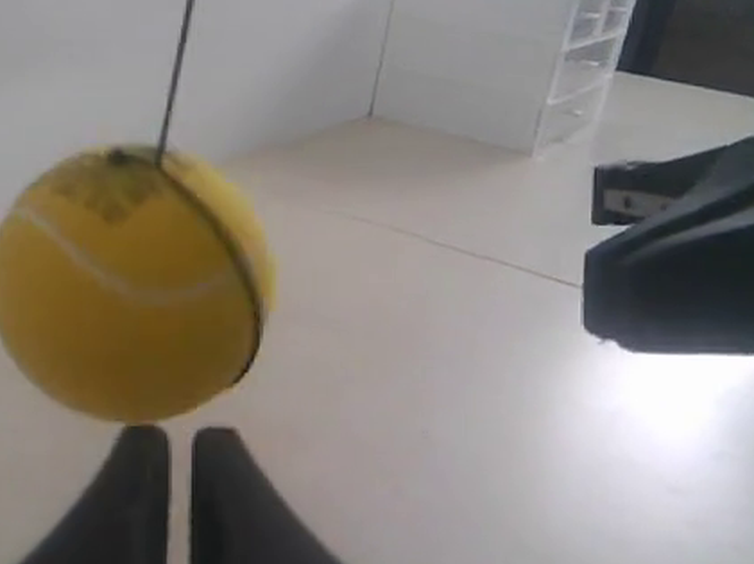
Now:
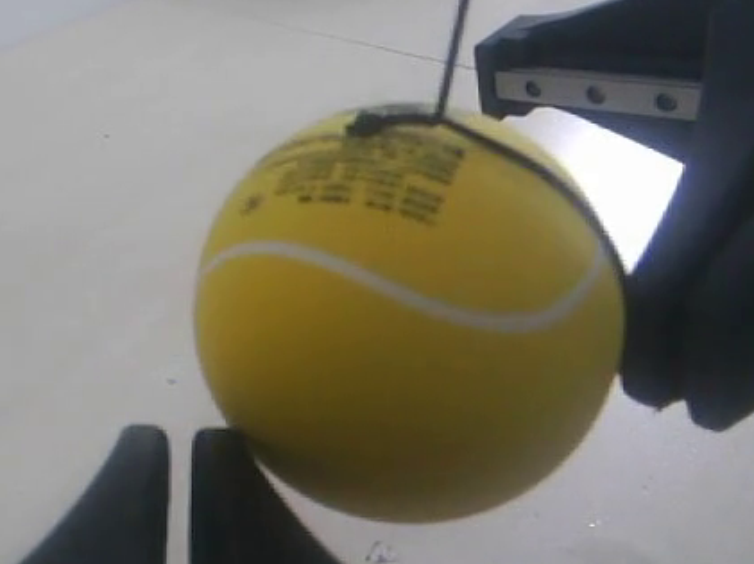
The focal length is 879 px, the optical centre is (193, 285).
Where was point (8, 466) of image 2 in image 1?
out of view
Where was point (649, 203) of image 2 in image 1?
[688, 414]
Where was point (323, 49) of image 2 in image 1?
[369, 235]
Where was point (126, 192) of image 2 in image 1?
hidden
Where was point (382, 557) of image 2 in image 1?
out of view
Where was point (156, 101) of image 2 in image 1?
hidden
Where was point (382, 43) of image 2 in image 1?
[425, 234]
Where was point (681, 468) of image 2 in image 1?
out of view
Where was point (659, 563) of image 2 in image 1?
out of view
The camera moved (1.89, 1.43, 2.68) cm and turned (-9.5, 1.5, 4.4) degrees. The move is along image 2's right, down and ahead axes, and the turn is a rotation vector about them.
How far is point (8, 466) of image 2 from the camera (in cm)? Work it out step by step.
Match in image 1: out of view, so can't triangulate
Depth ≈ 35.7 cm
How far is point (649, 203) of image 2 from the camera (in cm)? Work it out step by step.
Match in image 1: (688, 414)
Lens distortion: small
Without the rotation = (688, 414) rotated by (9.5, -1.5, -4.4) degrees = (658, 230)
Shift in y = 230 − 203 = 27 px
Pixels from centre = 230 − 285 = -55 px
Depth = (focal length × move down − pixels from centre × move ahead) ÷ shift = (879 × 1.43 − (-55) × 2.68) ÷ 27 = (1256.97 − (-147.4)) ÷ 27 = 1404.37 ÷ 27 = 52.0 cm
